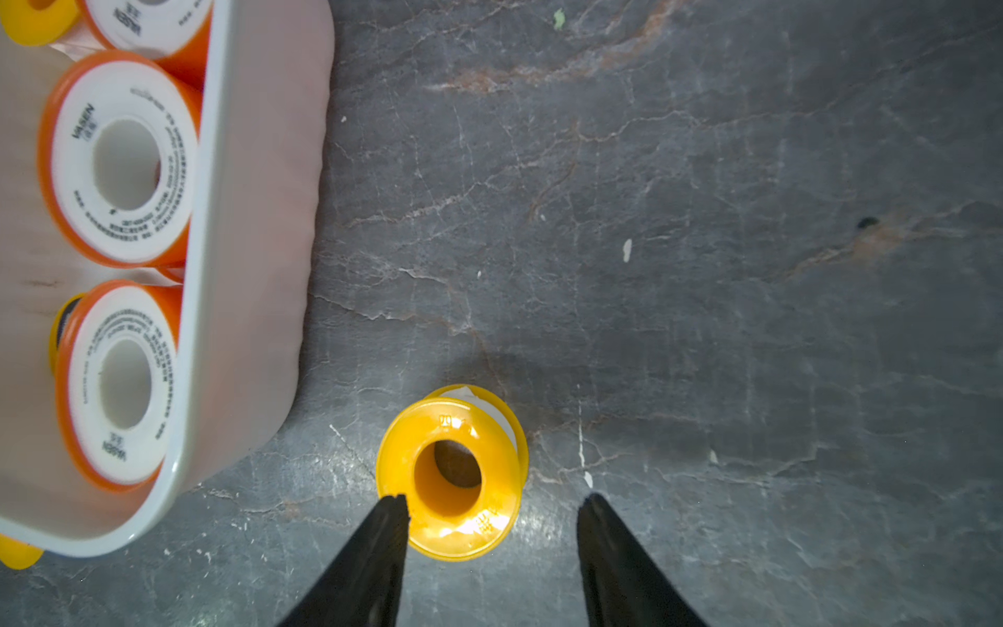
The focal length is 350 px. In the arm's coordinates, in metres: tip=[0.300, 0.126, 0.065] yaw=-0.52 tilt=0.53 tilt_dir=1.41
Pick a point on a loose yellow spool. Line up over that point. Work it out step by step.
Loose yellow spool: pixel (396, 466)
Spot straight below the gripper: (511, 465)
Gap right in the image ≈ -0.045 m
Gap up in the image ≈ -0.005 m
Image right, in the arm's axes = (cos(yaw), sin(yaw)) = (cos(-0.52), sin(-0.52)) = (0.868, -0.497)
Image up, in the arm's axes = (-sin(yaw), cos(yaw)) = (0.497, 0.868)
Move = gap right × image right + gap up × image up = -0.045 × (0.868, -0.497) + (-0.005) × (0.497, 0.868) = (-0.042, 0.018) m
New position = tip + move = (0.300, 0.126) + (-0.042, 0.018) = (0.258, 0.144) m
Distance to move = √((-0.042)² + 0.018²) = 0.046 m
Lined up before moving (within 0.02 m)? 0.046 ≥ 0.02, so no
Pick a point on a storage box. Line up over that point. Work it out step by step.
Storage box: pixel (255, 162)
Spot straight below the gripper: (511, 465)
Gap right in the image ≈ -0.085 m
Gap up in the image ≈ 0.099 m
Image right, in the arm's axes = (cos(yaw), sin(yaw)) = (cos(-0.52), sin(-0.52)) = (0.868, -0.497)
Image up, in the arm's axes = (-sin(yaw), cos(yaw)) = (0.497, 0.868)
Move = gap right × image right + gap up × image up = -0.085 × (0.868, -0.497) + 0.099 × (0.497, 0.868) = (-0.025, 0.128) m
New position = tip + move = (0.300, 0.126) + (-0.025, 0.128) = (0.275, 0.254) m
Distance to move = √((-0.025)² + 0.128²) = 0.130 m
Lined up before moving (within 0.02 m)? 0.130 ≥ 0.02, so no
